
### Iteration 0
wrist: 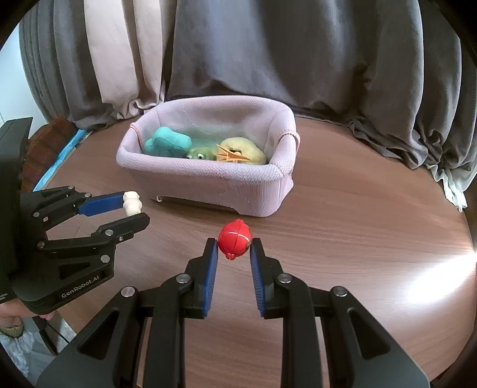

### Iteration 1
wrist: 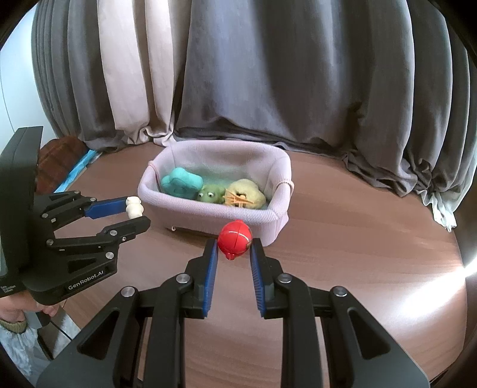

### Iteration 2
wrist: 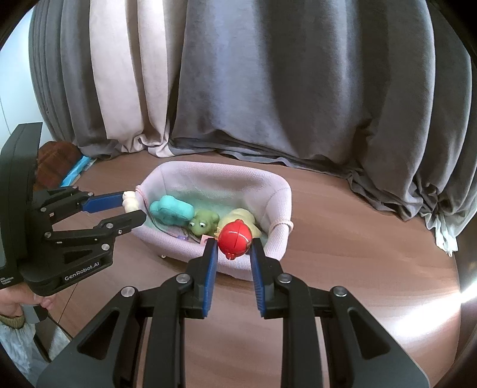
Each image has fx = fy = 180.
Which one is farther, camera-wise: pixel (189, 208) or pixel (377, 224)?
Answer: Pixel (377, 224) lies farther out.
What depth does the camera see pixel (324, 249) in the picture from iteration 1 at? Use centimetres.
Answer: I'd estimate 27.9 centimeters.
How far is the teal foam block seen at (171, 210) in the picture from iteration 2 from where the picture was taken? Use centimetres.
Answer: It's 26.1 centimeters away.
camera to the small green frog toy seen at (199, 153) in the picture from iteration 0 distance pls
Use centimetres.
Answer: The small green frog toy seen at (199, 153) in the picture from iteration 0 sits about 25.8 centimeters away.
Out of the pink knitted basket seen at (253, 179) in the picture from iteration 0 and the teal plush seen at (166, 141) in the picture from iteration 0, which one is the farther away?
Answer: Probably the teal plush.
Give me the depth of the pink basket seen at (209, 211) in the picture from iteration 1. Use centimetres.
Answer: Its depth is about 22.7 centimeters.
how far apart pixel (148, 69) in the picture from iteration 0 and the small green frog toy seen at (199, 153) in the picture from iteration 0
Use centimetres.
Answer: Approximately 33.7 centimeters.
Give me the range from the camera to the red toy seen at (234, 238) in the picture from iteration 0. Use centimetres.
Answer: 10.4 centimeters from the camera.
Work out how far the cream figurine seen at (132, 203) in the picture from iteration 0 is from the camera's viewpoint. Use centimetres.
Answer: The cream figurine seen at (132, 203) in the picture from iteration 0 sits about 15.9 centimeters away.
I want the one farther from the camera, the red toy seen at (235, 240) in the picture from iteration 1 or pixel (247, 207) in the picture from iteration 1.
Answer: Pixel (247, 207) in the picture from iteration 1, I'd say.
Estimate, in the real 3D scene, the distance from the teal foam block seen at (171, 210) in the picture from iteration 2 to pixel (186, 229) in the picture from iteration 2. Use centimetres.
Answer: Straight line: 6.2 centimeters.
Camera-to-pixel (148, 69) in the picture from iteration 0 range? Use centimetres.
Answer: Close to 36.1 centimeters.
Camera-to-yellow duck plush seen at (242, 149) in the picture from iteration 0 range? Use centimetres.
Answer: Around 21.3 centimeters.
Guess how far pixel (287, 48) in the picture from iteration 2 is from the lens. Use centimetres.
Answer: Pixel (287, 48) in the picture from iteration 2 sits about 27.3 centimeters away.
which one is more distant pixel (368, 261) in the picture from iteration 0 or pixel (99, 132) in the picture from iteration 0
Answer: Pixel (99, 132) in the picture from iteration 0 is further away.
